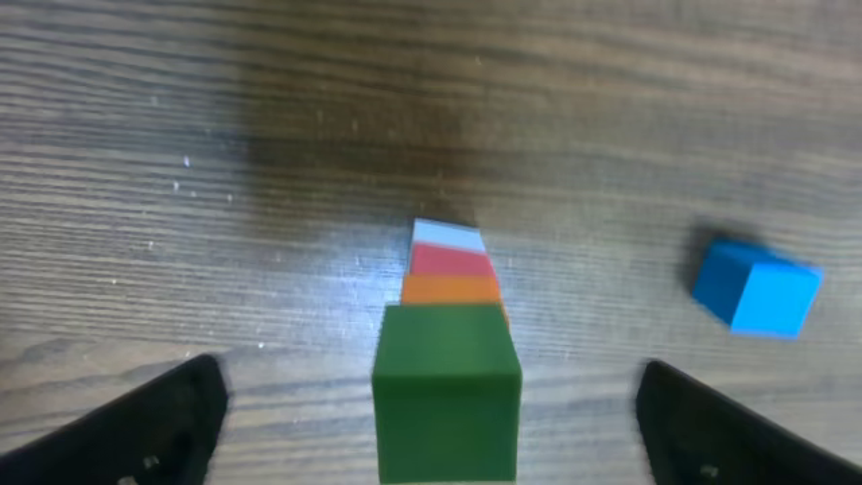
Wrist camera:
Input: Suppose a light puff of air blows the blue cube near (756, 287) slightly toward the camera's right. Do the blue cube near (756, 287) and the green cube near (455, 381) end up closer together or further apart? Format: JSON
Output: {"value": "further apart"}
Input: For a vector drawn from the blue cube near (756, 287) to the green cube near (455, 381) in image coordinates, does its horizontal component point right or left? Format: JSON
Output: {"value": "left"}
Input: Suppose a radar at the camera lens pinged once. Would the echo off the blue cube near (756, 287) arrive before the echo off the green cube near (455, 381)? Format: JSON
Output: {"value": "no"}
